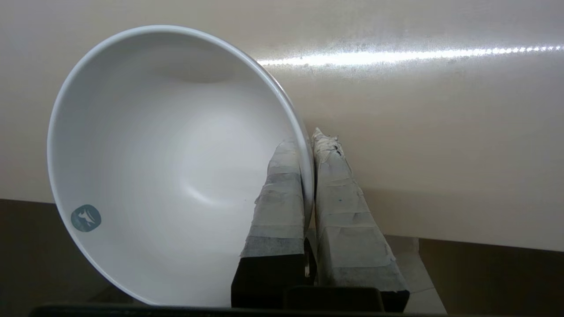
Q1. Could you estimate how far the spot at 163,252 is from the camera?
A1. 15.5cm.

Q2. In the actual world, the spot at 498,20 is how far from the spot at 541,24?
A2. 2.4cm.

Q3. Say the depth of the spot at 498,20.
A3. 18.3cm.

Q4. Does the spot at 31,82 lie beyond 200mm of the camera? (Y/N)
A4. Y.

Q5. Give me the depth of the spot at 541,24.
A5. 17.8cm.

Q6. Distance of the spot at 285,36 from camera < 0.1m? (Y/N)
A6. N.

